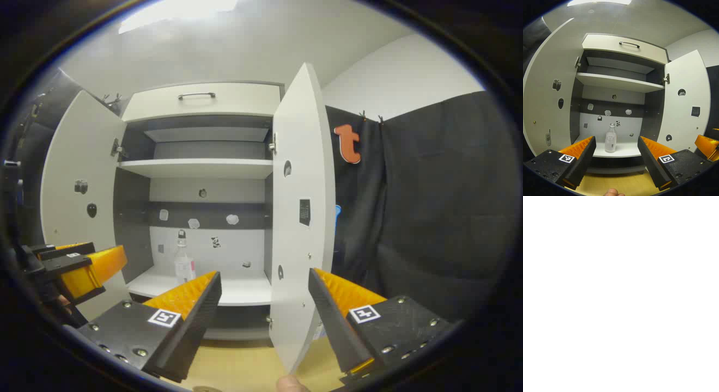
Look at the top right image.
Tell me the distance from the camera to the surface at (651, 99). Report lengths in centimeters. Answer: approx. 58.6 cm
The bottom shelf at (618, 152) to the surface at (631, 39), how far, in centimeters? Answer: approx. 75.7 cm
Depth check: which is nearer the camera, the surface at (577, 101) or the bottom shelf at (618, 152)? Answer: the bottom shelf at (618, 152)
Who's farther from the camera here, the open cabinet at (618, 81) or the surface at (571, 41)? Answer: the open cabinet at (618, 81)
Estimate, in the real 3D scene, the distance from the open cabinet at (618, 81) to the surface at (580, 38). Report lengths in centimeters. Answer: approx. 31.6 cm
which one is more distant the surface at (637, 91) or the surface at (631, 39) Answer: the surface at (637, 91)
